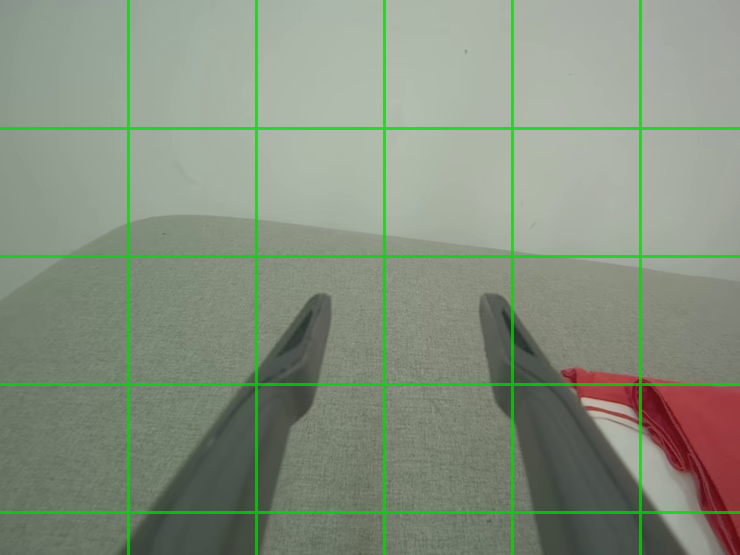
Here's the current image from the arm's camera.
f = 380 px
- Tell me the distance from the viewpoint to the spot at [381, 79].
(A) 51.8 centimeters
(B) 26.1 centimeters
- (A)
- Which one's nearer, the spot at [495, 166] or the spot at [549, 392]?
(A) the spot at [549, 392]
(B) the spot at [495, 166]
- (A)
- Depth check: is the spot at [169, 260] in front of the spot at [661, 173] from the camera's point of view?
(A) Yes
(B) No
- (A)
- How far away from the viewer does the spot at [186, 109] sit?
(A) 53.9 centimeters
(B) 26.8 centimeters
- (A)
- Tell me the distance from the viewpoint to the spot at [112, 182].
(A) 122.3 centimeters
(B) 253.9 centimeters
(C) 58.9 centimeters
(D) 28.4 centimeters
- (C)
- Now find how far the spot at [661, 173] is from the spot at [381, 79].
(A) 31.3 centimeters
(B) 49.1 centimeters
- (B)
